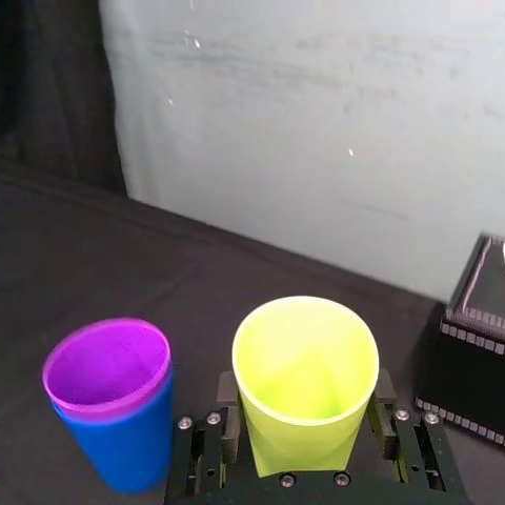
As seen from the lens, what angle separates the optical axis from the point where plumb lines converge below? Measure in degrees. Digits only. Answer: 58
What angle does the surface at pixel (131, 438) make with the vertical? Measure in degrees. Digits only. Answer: 7
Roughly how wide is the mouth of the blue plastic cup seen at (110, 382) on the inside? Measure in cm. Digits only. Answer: 5.7
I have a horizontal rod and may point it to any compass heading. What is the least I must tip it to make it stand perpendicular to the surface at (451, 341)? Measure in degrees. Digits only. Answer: 2
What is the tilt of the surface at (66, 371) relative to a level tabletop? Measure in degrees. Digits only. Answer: 77
